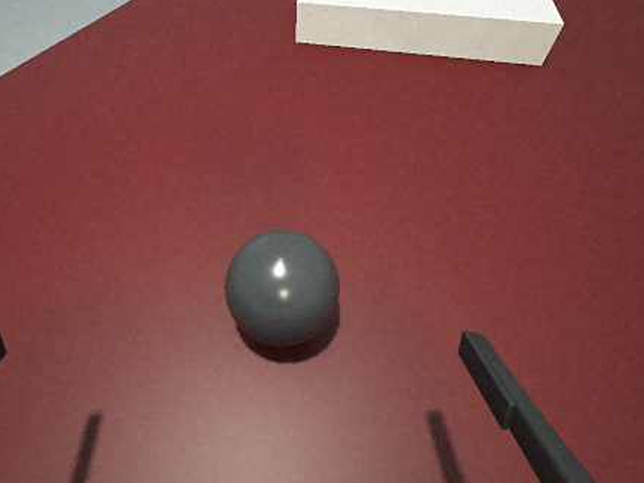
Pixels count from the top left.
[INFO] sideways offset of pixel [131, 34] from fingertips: Left: 97 mm.
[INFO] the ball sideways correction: Right: 11 mm.
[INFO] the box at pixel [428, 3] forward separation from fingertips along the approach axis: 219 mm.
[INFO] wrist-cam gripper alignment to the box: Right: 106 mm, then up: 82 mm.
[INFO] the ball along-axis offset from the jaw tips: 32 mm.
